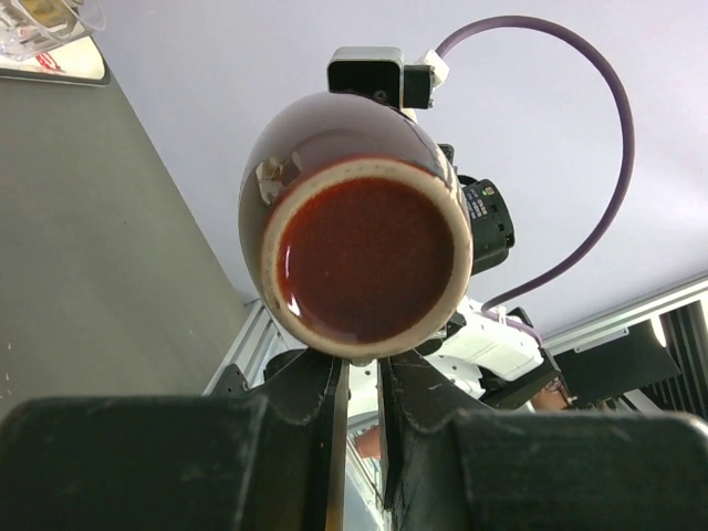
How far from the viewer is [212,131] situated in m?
0.687

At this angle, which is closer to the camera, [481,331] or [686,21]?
[481,331]

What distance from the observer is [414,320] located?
0.092m

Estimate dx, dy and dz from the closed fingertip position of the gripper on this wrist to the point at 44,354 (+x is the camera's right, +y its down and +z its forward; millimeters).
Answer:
(-242, 48, 178)

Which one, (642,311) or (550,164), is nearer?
(550,164)

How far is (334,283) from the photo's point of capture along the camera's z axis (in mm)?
88

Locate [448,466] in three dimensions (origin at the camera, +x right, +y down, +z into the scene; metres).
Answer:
(0.009, 0.021, 0.044)

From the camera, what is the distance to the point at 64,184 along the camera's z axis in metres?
0.423

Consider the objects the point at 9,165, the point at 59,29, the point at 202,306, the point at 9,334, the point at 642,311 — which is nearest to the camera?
the point at 9,334

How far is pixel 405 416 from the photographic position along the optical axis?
0.065 m

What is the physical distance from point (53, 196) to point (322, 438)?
447 mm

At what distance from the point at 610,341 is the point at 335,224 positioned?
38.97 inches

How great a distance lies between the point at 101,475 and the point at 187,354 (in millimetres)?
518

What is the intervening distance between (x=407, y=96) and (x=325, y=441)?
22.4 centimetres

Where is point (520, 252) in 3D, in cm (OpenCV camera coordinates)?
(28.1, -2.4, 75.4)

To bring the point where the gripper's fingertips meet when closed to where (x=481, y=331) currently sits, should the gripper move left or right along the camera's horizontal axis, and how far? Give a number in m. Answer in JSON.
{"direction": "right", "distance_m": 0.120}

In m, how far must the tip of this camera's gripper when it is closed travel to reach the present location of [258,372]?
0.550

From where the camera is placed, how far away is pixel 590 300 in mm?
792

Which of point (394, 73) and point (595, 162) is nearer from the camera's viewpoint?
point (394, 73)

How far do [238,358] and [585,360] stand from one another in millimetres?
722

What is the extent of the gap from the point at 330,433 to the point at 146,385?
405mm

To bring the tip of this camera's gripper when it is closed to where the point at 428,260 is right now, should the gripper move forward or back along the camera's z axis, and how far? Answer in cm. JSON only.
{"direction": "back", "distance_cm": 6.1}

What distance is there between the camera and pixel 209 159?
2.299ft

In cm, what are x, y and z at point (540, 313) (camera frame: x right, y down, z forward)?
(33.6, 8.8, 80.0)

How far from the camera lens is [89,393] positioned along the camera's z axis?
352mm

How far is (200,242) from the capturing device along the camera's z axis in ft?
2.174

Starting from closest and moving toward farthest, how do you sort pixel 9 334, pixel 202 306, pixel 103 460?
pixel 103 460 → pixel 9 334 → pixel 202 306
